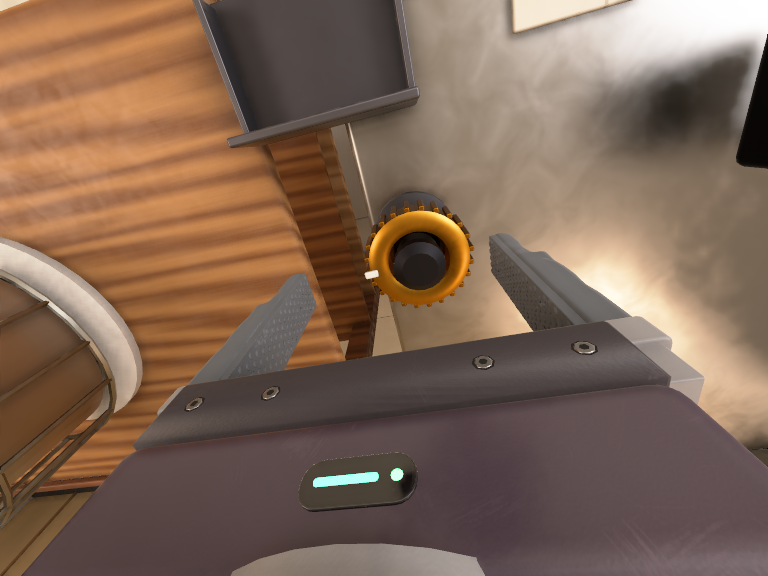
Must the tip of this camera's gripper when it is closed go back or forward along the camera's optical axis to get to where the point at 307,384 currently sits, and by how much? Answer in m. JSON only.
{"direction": "back", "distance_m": 0.112}

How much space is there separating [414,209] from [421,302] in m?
0.103

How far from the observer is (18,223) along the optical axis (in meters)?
0.455

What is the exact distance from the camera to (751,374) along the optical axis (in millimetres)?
511

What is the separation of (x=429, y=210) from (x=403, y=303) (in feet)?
0.355

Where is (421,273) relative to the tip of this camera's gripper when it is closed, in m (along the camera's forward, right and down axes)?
(0.121, 0.030, -0.005)

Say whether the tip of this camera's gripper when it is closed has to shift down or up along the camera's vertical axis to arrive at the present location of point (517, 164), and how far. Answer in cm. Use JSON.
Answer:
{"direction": "up", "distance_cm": 14.6}

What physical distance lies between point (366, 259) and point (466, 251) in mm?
106

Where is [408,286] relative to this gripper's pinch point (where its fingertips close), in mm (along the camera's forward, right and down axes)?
(134, 18, 8)

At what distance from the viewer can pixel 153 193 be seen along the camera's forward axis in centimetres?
42.6

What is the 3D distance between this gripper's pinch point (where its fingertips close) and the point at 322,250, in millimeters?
703

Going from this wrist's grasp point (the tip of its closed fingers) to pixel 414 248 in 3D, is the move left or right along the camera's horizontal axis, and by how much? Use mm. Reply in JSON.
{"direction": "right", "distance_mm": 22}

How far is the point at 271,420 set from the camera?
6.5 cm

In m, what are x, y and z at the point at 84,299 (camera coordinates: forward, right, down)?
(0.488, -0.481, 0.018)

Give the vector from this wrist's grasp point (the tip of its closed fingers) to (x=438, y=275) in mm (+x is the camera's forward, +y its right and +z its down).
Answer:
(123, 47, -4)

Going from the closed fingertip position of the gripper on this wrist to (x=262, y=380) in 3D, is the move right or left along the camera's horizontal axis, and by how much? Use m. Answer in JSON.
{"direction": "left", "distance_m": 0.040}

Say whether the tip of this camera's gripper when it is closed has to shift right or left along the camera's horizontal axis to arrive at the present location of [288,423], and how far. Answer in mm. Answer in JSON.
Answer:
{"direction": "left", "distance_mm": 28}

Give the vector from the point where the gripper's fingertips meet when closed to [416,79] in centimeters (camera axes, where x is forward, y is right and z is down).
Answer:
(16.2, 2.9, -22.9)

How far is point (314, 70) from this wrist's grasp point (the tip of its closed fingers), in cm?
29.7

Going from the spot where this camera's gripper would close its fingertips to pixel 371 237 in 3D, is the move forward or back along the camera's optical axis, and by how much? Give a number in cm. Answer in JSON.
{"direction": "forward", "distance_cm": 15.9}
